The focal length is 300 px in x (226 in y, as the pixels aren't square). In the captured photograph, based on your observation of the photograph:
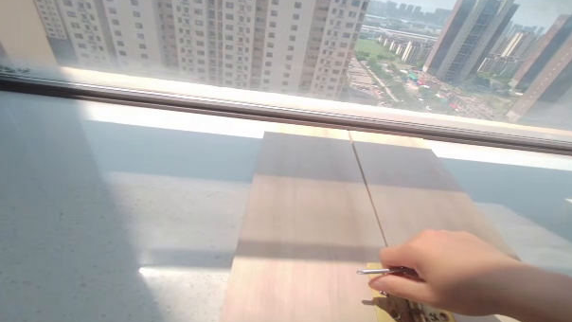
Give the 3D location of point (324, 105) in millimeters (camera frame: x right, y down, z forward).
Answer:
(97, -181, 719)

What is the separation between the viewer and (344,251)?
1.057 ft

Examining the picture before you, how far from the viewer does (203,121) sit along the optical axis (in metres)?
0.601

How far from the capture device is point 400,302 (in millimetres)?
268

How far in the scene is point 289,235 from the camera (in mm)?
339

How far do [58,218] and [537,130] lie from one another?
1.036m

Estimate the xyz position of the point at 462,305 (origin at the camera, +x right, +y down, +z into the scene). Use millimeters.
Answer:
(127, 138, 201)

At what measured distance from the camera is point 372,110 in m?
0.740

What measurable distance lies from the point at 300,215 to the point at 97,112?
48.7cm

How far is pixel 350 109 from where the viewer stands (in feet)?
2.381

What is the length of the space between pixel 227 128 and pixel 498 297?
506 millimetres

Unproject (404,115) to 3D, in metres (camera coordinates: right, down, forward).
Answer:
(0.315, -0.159, 0.745)

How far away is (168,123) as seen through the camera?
577 millimetres

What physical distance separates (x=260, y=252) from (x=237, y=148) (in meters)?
0.256

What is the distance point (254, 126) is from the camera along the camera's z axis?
59.6 centimetres

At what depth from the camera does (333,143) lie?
545 mm

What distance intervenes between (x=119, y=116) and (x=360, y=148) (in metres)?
0.454
